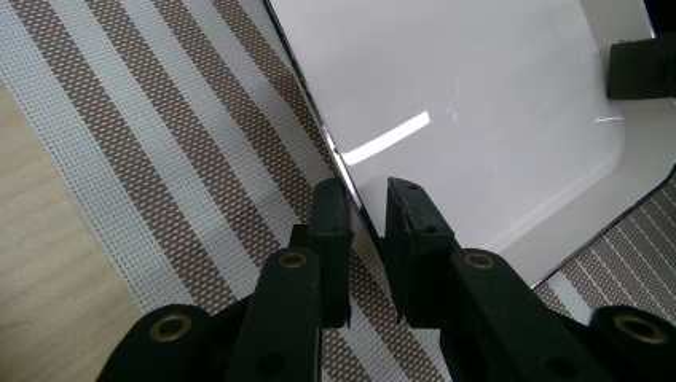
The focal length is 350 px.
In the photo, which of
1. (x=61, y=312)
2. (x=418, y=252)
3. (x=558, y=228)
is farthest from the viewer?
(x=558, y=228)

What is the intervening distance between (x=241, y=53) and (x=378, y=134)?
7.8 centimetres

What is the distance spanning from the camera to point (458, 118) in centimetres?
12.8

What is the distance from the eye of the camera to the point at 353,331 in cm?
12.6

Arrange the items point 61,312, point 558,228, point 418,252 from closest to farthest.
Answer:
point 418,252, point 61,312, point 558,228

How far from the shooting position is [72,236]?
4.34 inches

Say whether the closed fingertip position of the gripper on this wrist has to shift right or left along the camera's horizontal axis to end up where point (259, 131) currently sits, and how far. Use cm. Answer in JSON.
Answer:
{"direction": "left", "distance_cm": 4.1}

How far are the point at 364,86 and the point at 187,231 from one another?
78 millimetres

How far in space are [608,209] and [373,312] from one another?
105 millimetres

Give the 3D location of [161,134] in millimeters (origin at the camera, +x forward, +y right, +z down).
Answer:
(128, -65, -21)

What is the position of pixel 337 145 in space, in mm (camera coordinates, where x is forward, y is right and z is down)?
(105, 0, -14)

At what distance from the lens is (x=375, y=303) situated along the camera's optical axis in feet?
0.430

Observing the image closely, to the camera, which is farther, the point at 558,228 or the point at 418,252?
the point at 558,228

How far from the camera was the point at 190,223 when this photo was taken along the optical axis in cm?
12.1

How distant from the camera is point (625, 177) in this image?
0.161 meters

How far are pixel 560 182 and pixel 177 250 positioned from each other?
156 mm

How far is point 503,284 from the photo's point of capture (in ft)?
0.202

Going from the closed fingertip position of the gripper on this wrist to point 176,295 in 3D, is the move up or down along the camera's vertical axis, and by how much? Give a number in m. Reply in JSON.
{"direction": "down", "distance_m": 0.027}

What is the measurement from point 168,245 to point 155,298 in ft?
0.056

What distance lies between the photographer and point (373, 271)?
13.4 centimetres

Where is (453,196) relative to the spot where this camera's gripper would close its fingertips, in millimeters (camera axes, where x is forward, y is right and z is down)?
(10, 31, -6)

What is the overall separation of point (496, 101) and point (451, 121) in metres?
0.026

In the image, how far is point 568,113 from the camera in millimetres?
154

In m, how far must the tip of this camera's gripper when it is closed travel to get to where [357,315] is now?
0.042

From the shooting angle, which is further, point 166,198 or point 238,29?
point 238,29

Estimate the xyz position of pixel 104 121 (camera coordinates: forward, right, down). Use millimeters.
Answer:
(123, -84, -25)

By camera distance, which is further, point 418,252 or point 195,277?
point 195,277
